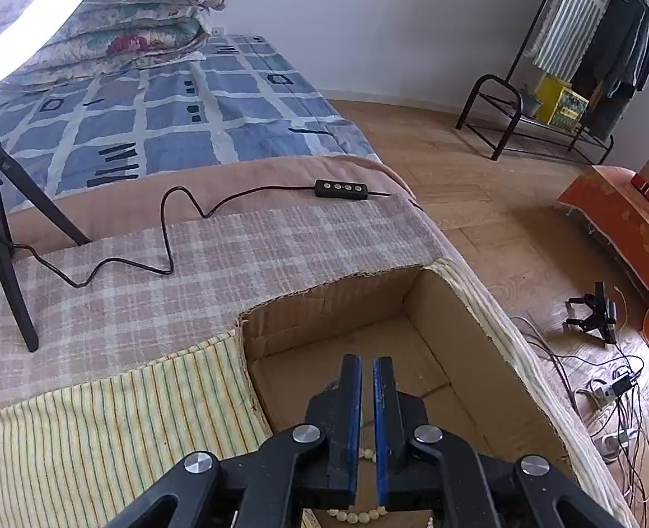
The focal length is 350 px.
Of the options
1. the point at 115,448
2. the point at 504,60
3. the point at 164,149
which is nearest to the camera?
the point at 115,448

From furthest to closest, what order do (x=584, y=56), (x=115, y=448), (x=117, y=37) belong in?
(x=584, y=56)
(x=117, y=37)
(x=115, y=448)

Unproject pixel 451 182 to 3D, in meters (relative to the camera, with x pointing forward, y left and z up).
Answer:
(1.223, -0.474, 0.315)

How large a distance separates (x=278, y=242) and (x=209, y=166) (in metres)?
0.17

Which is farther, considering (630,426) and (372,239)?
(630,426)

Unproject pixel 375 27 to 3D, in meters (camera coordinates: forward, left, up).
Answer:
(1.320, -0.200, 1.104)

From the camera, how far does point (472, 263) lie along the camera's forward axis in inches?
36.08

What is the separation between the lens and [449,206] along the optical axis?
1100mm

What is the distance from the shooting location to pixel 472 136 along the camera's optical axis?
65.47 inches

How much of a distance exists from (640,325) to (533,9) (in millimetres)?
1838

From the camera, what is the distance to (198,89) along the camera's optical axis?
66.1 cm

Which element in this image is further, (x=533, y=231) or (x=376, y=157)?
(x=533, y=231)

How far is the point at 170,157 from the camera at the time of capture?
18.09 inches

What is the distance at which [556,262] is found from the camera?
40.34 inches

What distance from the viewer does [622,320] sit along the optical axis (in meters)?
0.91

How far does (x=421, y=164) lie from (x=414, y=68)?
702 millimetres

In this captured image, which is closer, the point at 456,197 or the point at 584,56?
the point at 456,197

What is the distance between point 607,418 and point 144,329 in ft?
3.26

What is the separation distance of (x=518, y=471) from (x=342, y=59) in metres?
1.69

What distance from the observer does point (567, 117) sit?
153.4 centimetres

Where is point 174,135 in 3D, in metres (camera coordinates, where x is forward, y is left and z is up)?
(0.508, 0.253, 0.212)

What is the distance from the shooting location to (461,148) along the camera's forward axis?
58.81 inches

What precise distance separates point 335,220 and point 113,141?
408 millimetres
